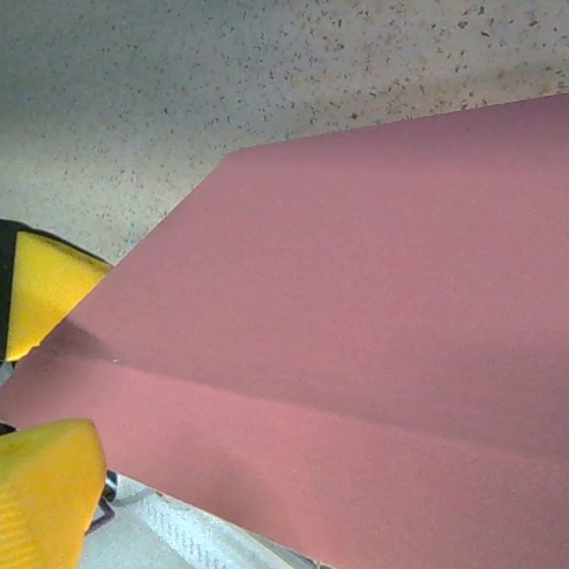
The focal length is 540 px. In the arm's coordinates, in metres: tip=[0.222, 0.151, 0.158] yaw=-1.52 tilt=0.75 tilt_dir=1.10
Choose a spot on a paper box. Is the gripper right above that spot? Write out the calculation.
Paper box: at (371, 350)
Where the gripper would land: (397, 427)
Gap right in the image ~ -0.016 m
Gap up in the image ~ 0.009 m
Image right, in the arm's axes = (cos(yaw), sin(yaw)) = (cos(-1.52), sin(-1.52)) = (0.051, -0.999)
Image up, in the arm's axes = (-sin(yaw), cos(yaw)) = (0.999, 0.051)
Move = gap right * image right + gap up * image up = -0.016 * (0.051, -0.999) + 0.009 * (0.999, 0.051) = (0.008, 0.016) m
Goal = tip + move = (0.222, 0.151) + (0.008, 0.016) = (0.230, 0.167) m
Length of the move = sqrt(0.008**2 + 0.016**2) = 0.018 m
Lined up (within 0.02 m)? 0.018 < 0.02, so yes
